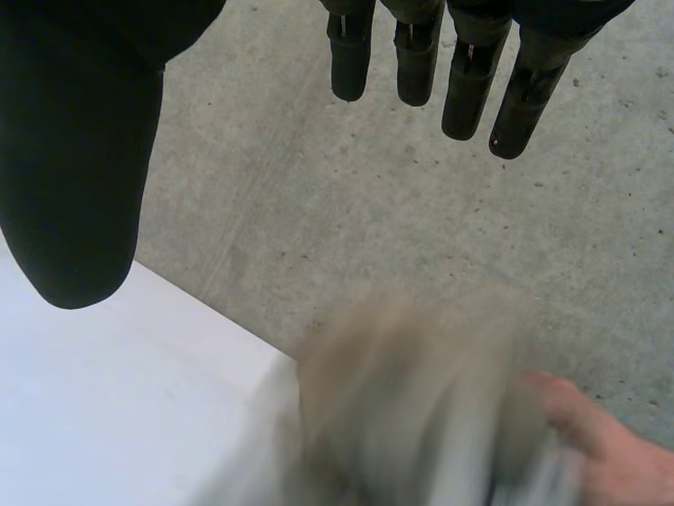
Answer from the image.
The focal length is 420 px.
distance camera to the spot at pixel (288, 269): 0.713 m
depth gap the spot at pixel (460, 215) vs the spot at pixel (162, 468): 0.259 m
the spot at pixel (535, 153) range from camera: 0.616 m
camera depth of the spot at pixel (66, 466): 0.346 m
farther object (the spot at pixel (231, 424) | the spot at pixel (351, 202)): the spot at pixel (351, 202)
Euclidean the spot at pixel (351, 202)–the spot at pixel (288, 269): 0.157 m
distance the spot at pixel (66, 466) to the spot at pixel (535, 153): 0.676 m
